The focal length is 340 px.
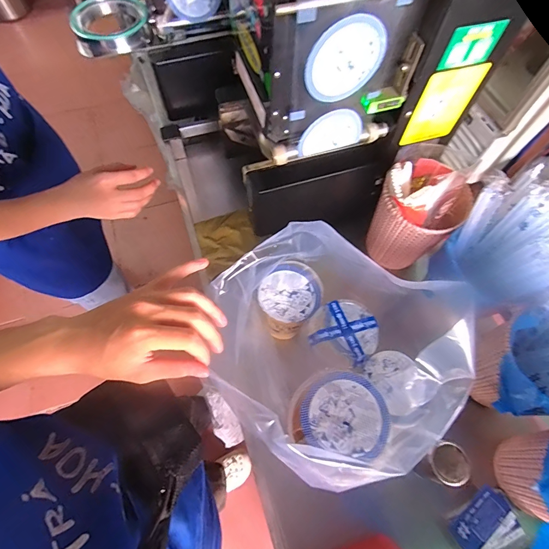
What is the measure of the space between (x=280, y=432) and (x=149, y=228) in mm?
1498

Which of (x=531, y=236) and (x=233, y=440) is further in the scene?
(x=233, y=440)

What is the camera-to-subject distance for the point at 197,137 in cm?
79.3

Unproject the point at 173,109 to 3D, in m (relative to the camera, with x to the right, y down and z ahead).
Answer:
(-0.227, -0.370, 0.772)

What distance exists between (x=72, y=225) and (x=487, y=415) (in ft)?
2.938

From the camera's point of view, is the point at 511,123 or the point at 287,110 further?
the point at 511,123

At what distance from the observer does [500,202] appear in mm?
468

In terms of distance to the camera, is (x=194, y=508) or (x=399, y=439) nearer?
(x=399, y=439)

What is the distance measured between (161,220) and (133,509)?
1464mm

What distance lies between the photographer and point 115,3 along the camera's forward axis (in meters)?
0.702

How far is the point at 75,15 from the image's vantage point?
2.194 feet

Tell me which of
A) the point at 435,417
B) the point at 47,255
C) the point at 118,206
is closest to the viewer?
the point at 435,417

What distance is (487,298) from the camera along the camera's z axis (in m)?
0.507

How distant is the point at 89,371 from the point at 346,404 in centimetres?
26.6

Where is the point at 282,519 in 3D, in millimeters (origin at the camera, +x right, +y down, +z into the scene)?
(18, 525, 735)

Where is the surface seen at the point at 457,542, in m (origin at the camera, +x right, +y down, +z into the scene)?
(0.256, 0.376, 0.481)

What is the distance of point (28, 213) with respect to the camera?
20.14 inches

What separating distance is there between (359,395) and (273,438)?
4.47 inches

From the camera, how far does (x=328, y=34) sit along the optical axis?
1.185 feet

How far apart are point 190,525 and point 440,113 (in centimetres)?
65.6

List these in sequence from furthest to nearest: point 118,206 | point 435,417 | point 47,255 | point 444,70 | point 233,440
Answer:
point 233,440, point 47,255, point 118,206, point 444,70, point 435,417

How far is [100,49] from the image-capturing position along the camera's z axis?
0.657 m

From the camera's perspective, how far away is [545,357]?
458 millimetres
